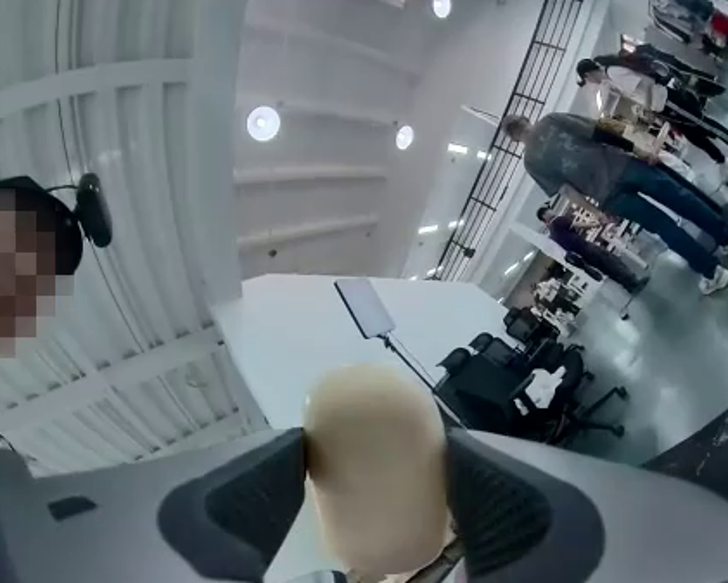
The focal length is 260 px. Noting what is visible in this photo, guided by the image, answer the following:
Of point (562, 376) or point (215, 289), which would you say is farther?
point (215, 289)

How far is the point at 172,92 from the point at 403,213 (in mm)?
6900

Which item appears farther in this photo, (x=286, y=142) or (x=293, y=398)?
(x=286, y=142)

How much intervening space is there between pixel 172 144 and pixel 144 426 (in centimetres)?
287.6

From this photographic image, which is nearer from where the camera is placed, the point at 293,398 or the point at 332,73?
the point at 293,398

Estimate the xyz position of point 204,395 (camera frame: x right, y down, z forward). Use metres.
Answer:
(-1.894, 1.212, 2.692)

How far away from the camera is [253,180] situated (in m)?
4.869

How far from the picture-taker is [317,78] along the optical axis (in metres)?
4.247

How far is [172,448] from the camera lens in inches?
104.98

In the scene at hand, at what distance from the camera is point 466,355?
206.3cm

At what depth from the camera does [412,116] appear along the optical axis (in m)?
6.070

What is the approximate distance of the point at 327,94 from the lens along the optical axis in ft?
15.096

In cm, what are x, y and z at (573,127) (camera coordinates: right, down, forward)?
(125.9, -101.9, 118.0)

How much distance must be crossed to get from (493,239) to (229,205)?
5847 mm

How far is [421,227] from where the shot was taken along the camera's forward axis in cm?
747.0

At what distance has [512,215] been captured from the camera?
519.7 cm

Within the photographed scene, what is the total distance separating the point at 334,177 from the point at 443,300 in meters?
4.162

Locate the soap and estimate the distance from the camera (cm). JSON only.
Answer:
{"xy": [376, 450], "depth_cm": 8.7}
